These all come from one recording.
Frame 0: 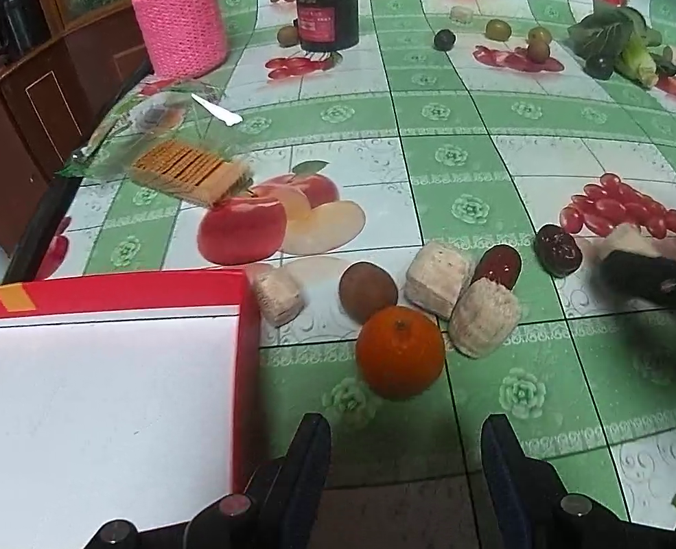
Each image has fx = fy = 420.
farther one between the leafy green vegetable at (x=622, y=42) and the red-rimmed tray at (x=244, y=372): the leafy green vegetable
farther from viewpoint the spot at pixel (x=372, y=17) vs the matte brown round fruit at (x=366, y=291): the spot at pixel (x=372, y=17)
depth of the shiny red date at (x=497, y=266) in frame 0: 168 mm
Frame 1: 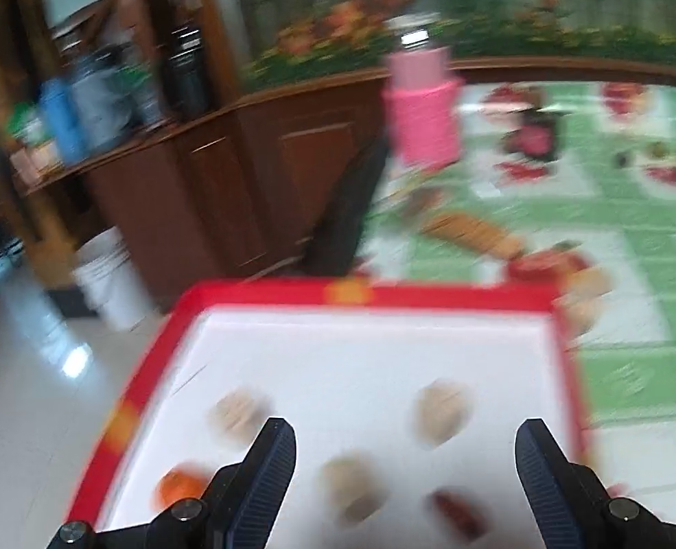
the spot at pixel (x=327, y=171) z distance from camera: 1416 mm
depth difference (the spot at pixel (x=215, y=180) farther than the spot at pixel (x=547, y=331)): 1147 mm
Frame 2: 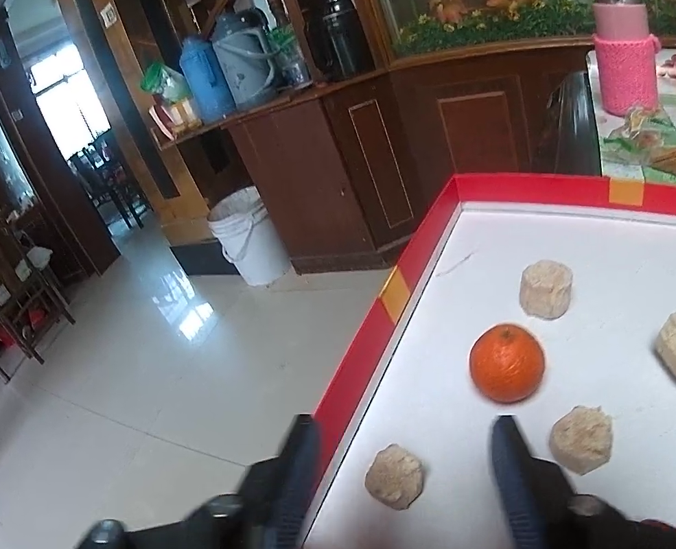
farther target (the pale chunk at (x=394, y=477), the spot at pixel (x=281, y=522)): the pale chunk at (x=394, y=477)
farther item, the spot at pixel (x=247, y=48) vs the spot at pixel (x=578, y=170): the spot at pixel (x=247, y=48)
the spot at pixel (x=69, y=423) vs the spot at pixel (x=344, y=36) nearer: the spot at pixel (x=344, y=36)
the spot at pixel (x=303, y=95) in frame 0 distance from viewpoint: 306 mm
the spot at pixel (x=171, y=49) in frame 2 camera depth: 1667 mm
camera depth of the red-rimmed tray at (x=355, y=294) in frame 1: 285 mm
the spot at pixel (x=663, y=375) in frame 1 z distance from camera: 201 mm
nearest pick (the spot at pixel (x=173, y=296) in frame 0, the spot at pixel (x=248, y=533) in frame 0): the spot at pixel (x=248, y=533) in frame 0
